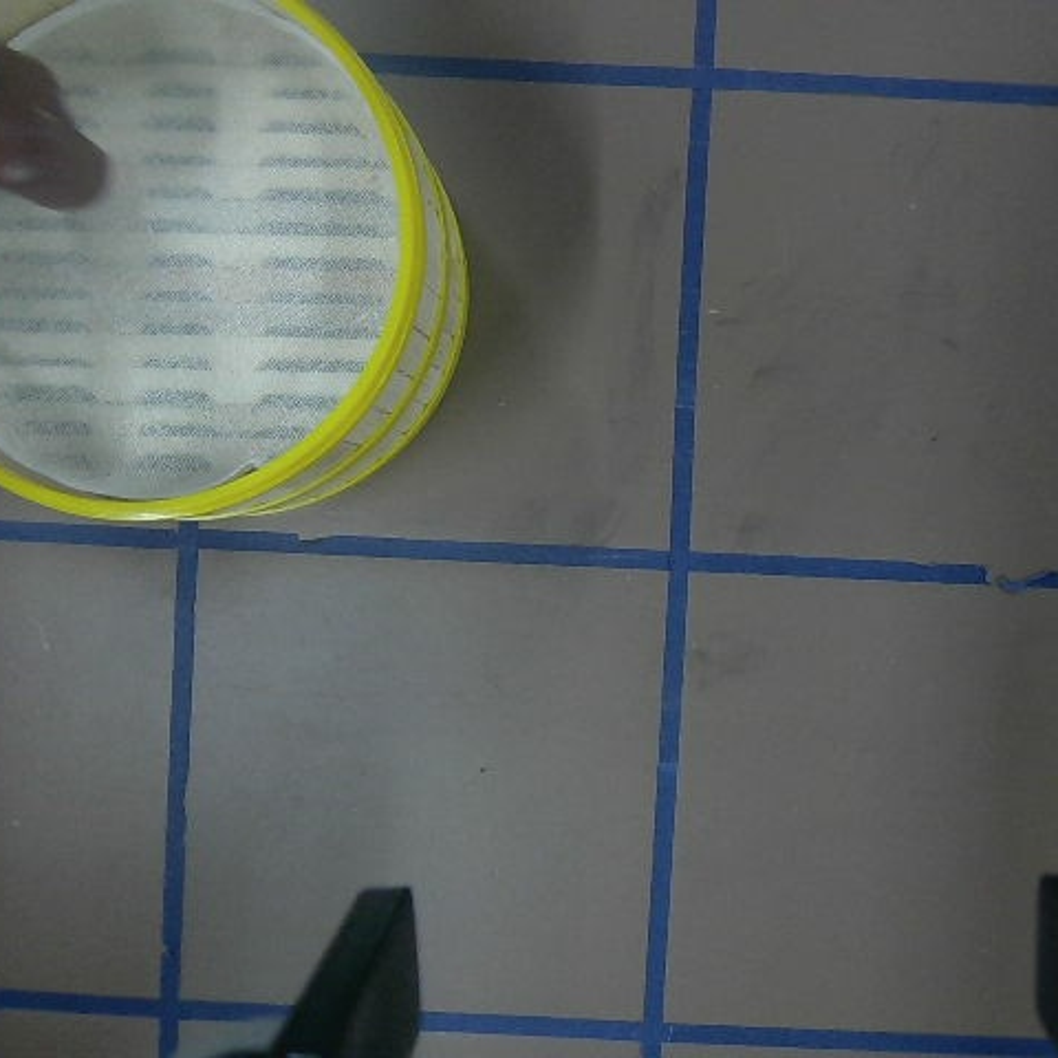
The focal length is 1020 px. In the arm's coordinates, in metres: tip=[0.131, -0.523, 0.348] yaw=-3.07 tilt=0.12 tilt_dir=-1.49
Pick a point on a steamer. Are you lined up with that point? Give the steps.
Steamer: pixel (430, 243)
Spot straight below the gripper: (673, 666)
Offset right in the image ≈ -0.093 m
Offset up in the image ≈ 0.178 m
Image right, in the arm's axes = (cos(yaw), sin(yaw)) = (cos(-3.07), sin(-3.07)) = (-0.997, -0.072)
Image up, in the arm's axes = (-sin(yaw), cos(yaw)) = (0.072, -0.997)
Move = offset right × image right + offset up × image up = -0.093 × (-0.997, -0.072) + 0.178 × (0.072, -0.997) = (0.106, -0.171) m
Goal = tip + move = (0.131, -0.523) + (0.106, -0.171) = (0.237, -0.694) m
Length of the move = √(0.106² + (-0.171)²) = 0.201 m
Lined up (within 0.02 m)? 0.201 ≥ 0.02, so no
